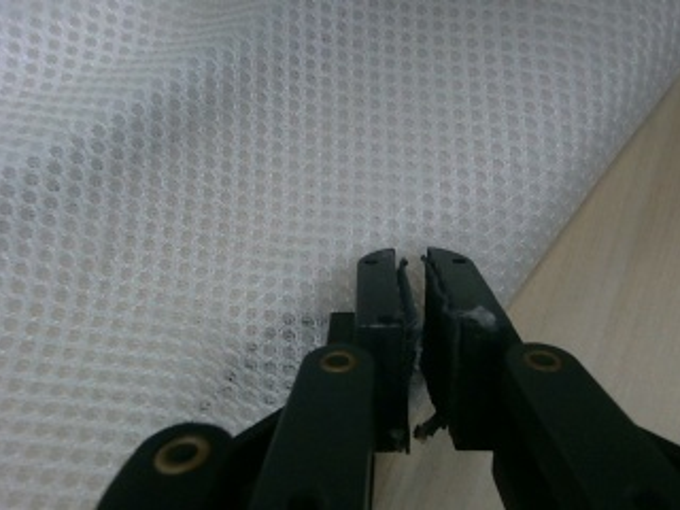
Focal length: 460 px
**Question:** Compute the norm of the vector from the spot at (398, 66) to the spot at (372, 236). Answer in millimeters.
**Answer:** roughly 58 millimeters

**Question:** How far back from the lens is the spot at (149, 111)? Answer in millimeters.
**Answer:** roughly 129 millimeters

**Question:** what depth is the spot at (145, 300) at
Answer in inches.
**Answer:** roughly 4.7 inches

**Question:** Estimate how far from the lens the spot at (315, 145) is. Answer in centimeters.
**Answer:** roughly 13.1 centimeters

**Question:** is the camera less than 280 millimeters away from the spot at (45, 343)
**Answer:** yes

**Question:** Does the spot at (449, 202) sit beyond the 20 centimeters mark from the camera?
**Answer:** no

